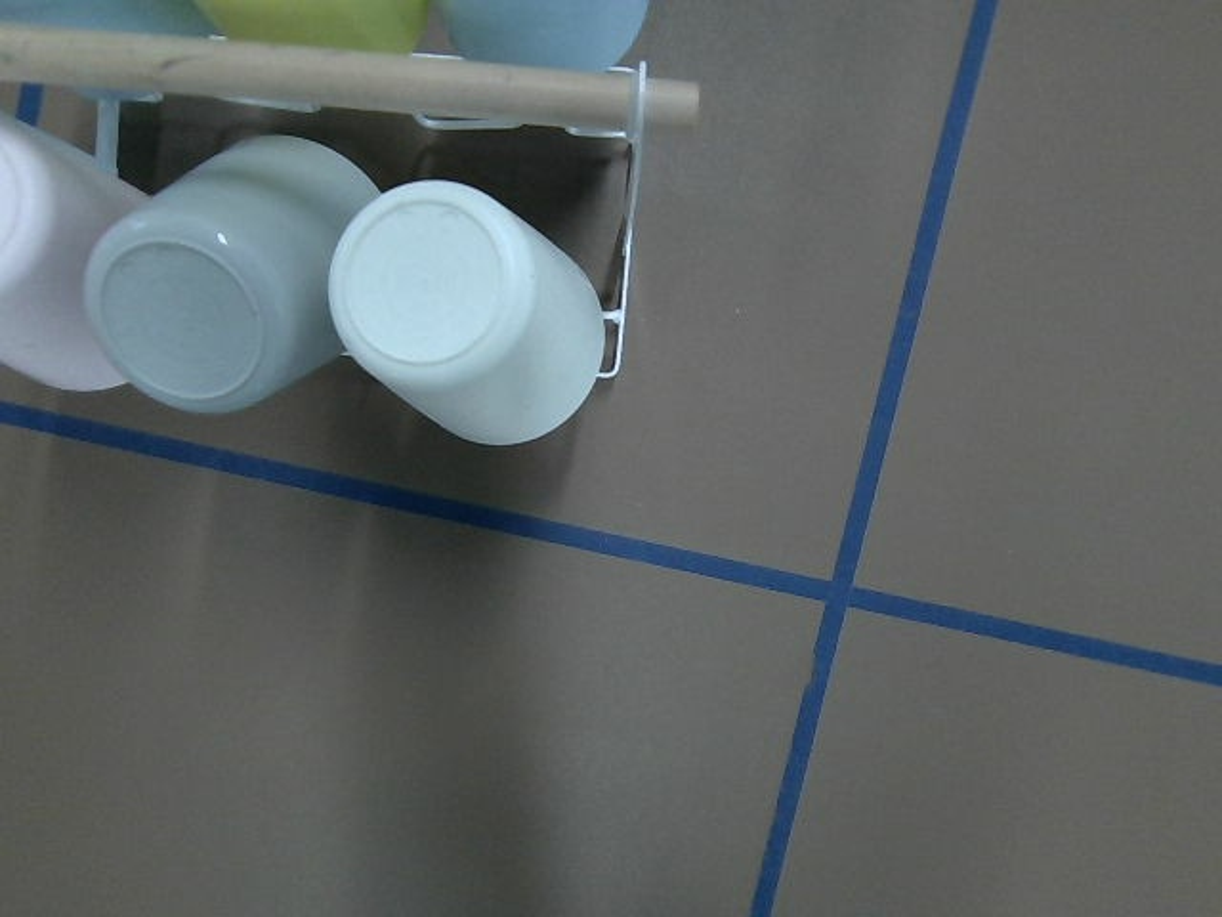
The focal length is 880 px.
Measured from the camera, the cup seen at 205,285 is 234 mm away.
Physically, the cup seen at 205,285 is about 98 mm in length.
The cup seen at 205,285 is approximately 65 mm in width.
